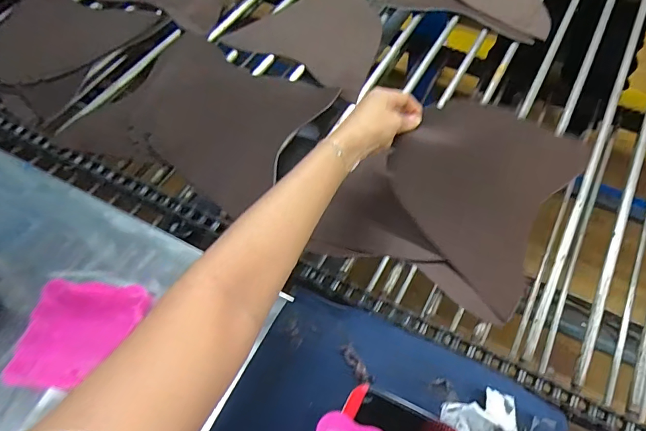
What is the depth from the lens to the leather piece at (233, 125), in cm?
61.8
